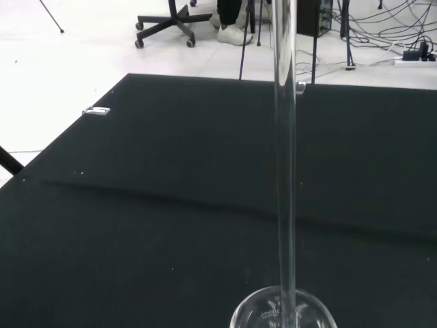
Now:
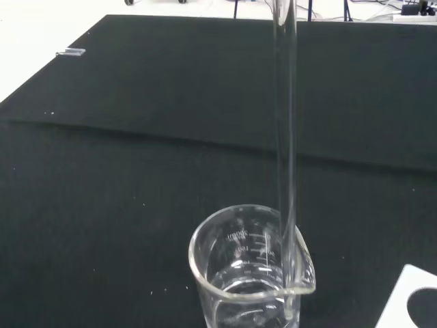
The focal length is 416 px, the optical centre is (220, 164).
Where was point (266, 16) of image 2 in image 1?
[272, 61]
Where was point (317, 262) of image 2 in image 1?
out of view
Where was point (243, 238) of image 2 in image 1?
[275, 315]
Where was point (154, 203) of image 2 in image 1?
[182, 268]
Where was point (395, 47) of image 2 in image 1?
[403, 111]
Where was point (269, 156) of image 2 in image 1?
[289, 220]
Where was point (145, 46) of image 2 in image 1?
[166, 106]
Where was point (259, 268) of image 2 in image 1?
out of view
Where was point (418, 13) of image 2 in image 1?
[419, 58]
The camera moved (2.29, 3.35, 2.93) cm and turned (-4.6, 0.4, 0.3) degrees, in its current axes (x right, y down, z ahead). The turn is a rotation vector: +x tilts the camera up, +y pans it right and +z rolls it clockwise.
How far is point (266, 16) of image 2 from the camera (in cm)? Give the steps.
Same point in image 1: (272, 61)
Lens distortion: small
Corrected for the turn = (272, 61) rotated by (4.6, -0.4, -0.3) degrees = (270, 25)
Parallax in y = 25 - 16 = 9 px, too small to triangulate
Depth ≈ 241.8 cm
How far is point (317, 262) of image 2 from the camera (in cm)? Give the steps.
Same point in image 1: out of view, so can't triangulate
Depth ≈ 34.4 cm
